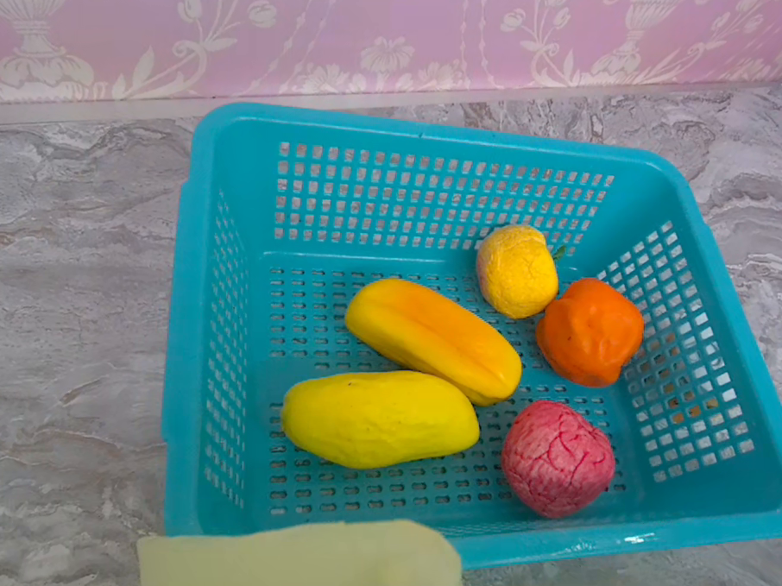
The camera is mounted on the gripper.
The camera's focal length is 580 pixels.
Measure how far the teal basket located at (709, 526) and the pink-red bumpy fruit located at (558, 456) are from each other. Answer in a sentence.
The distance separating the teal basket and the pink-red bumpy fruit located at (558, 456) is roughly 3 in.
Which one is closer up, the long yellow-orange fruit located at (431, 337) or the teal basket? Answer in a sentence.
Comparing the long yellow-orange fruit located at (431, 337) with the teal basket, the nearer to the camera is the teal basket.
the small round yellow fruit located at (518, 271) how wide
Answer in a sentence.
The small round yellow fruit located at (518, 271) has a width of 2 in.
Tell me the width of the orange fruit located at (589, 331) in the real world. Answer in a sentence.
The breadth of the orange fruit located at (589, 331) is about 3 in.
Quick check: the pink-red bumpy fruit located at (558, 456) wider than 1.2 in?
Yes
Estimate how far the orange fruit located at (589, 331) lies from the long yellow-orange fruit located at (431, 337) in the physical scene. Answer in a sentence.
The actual distance between the long yellow-orange fruit located at (431, 337) and the orange fruit located at (589, 331) is close to 4 in.
